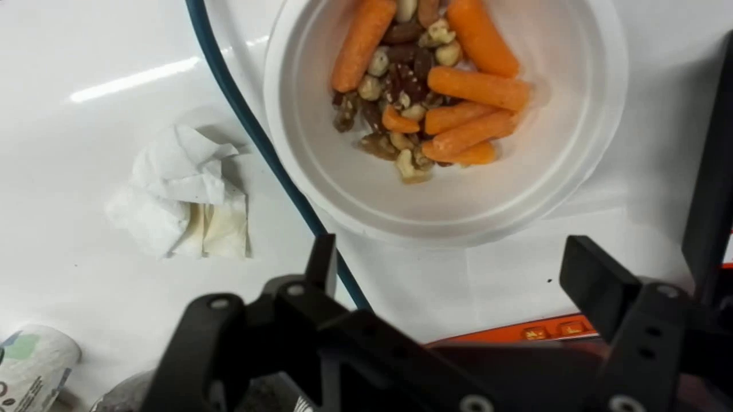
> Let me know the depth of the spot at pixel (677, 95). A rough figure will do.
9 in.
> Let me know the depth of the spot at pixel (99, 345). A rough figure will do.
16 in.
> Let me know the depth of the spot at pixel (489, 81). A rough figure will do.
8 in.
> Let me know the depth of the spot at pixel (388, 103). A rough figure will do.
9 in.
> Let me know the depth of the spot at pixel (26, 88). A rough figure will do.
10 in.
